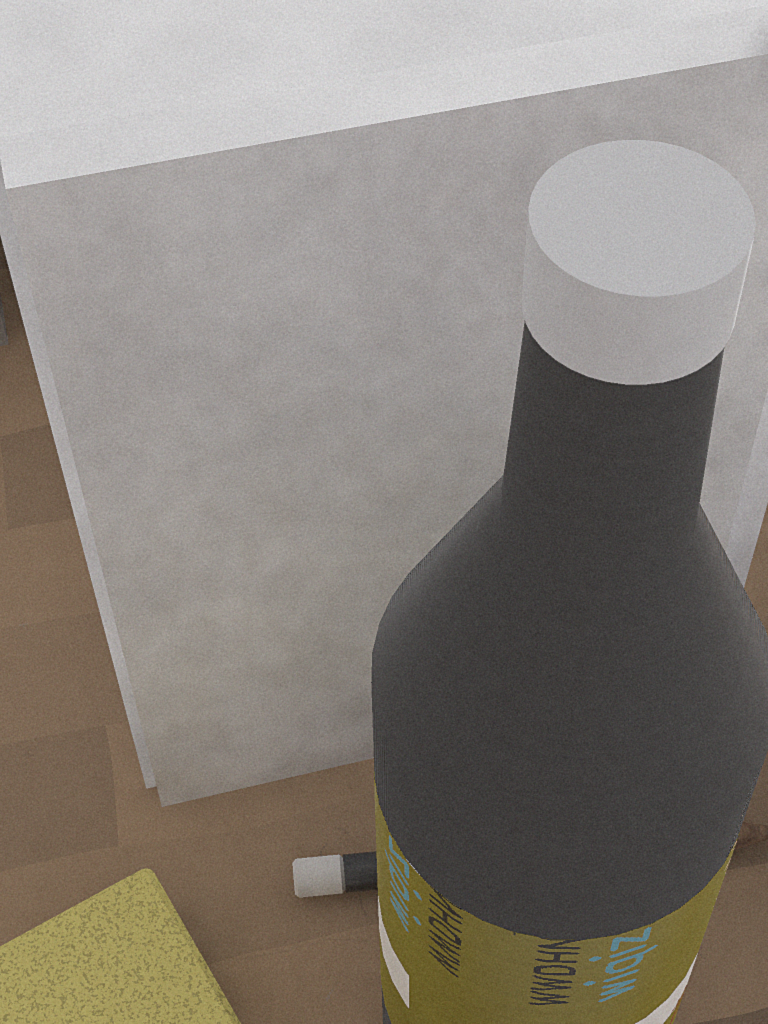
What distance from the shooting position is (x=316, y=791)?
0.509 metres

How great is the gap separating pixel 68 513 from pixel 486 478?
8.05 inches

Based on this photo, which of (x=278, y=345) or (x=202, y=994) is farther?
(x=202, y=994)

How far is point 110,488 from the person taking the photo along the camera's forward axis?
385mm

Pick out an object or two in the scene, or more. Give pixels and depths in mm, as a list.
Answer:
- bottle (579, 635): 271 mm

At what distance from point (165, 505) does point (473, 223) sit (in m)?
0.102

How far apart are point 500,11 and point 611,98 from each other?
3.1cm

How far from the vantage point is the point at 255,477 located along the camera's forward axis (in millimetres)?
395

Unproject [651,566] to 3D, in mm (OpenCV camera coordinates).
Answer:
(42, 9, 265)

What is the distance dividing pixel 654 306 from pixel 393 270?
14.1cm

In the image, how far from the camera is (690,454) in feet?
0.813

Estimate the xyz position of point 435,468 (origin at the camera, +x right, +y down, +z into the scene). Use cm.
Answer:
(1.2, -1.1, 40.9)

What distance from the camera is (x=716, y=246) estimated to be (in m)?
0.221

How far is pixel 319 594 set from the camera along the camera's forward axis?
1.441 feet

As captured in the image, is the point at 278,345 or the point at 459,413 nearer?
the point at 278,345

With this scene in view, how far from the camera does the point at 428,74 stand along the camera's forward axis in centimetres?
32.8

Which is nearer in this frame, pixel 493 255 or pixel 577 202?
pixel 577 202

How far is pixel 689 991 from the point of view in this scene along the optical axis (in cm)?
47.1
